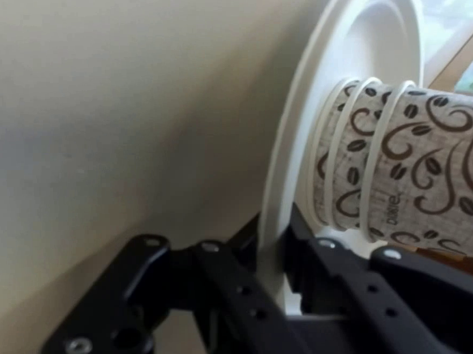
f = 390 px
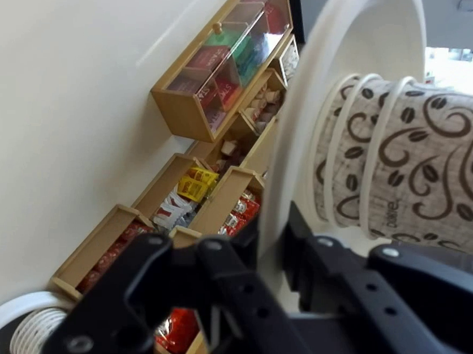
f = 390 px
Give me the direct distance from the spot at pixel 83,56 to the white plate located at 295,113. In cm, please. About 49.2 centimeters, straight-line.
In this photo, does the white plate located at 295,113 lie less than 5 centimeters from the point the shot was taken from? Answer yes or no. No.
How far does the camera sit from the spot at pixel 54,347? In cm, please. Around 7.9 centimeters.
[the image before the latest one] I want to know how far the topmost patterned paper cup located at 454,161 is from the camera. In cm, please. 16.3 centimeters from the camera.
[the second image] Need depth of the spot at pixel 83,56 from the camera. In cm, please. Its depth is about 53.8 centimeters.
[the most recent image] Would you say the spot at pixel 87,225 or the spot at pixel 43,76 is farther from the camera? The spot at pixel 87,225 is further away.
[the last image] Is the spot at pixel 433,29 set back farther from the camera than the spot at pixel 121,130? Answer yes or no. Yes.
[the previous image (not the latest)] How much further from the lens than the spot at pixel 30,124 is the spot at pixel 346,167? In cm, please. The spot at pixel 346,167 is 8.8 centimeters farther back.
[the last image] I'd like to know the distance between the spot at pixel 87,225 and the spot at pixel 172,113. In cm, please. My estimate is 24.2 centimeters.
